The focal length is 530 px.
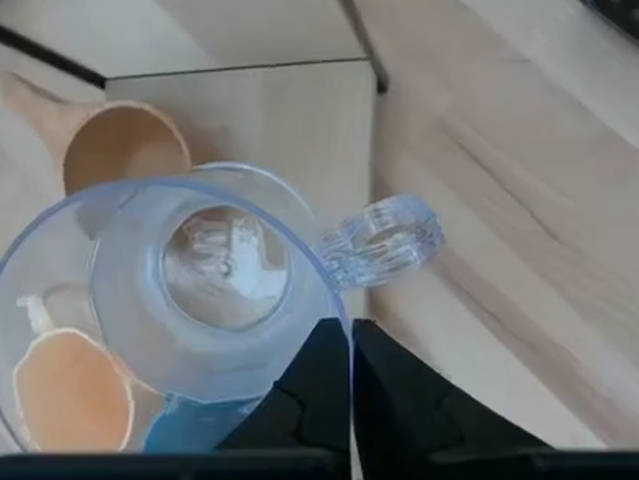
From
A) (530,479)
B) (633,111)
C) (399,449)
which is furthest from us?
(633,111)

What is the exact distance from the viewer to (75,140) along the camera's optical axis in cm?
30.4

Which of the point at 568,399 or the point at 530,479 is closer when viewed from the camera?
the point at 530,479

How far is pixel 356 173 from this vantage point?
1.069 ft

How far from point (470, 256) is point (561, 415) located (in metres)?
0.11

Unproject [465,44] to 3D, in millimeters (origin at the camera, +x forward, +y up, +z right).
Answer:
(351, 127, 95)

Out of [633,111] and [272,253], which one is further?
[633,111]

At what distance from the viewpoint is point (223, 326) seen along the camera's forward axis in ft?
0.51

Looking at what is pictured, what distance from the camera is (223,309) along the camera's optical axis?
6.07 inches

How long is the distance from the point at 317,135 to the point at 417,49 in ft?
0.31

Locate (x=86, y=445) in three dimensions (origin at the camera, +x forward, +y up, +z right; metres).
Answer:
(0.284, -0.114, -0.130)

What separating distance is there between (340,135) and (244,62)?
0.385 ft

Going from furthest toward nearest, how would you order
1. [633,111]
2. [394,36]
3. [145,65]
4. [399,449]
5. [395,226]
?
[145,65] > [394,36] > [633,111] > [395,226] > [399,449]

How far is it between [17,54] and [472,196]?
1.343 feet

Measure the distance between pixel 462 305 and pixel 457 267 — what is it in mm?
25

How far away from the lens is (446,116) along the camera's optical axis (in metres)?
0.35

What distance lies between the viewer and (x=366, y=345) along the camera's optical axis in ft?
0.30

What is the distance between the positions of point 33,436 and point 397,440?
0.29 m

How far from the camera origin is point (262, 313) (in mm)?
154

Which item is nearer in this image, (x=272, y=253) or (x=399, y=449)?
(x=399, y=449)

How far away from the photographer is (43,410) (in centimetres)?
29.3

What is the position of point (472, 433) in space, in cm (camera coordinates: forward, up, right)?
(6.1, -2.3, 1.8)

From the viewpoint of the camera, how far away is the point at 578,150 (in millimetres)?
331
